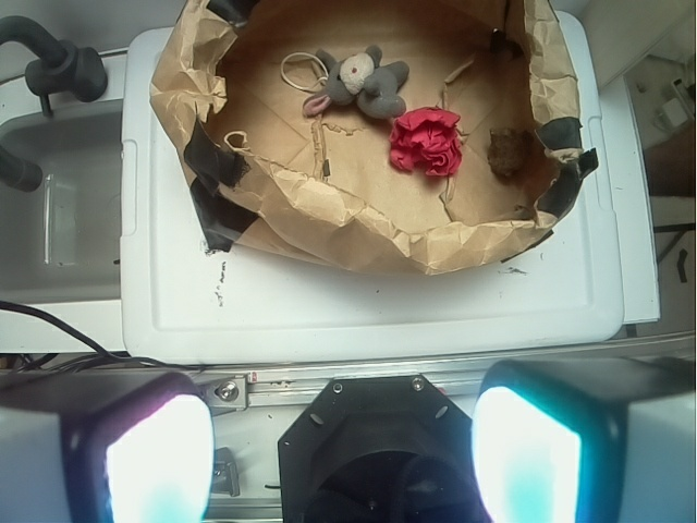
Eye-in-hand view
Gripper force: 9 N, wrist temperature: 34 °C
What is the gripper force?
The gripper force is 9 N.

Is point (543,94) more in the foreground than the rock @ (505,153)? Reply YES or NO.
YES

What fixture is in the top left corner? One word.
Faucet

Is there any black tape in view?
Yes, on the brown paper.

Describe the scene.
An open brown paper container patched with black tape sits on a white plastic surface, holding a gray stuffed animal, a crumpled red item and a small brown lump. A gray sink with a dark faucet is to the left, and the gripper's two brightly lit fingers show at the bottom.

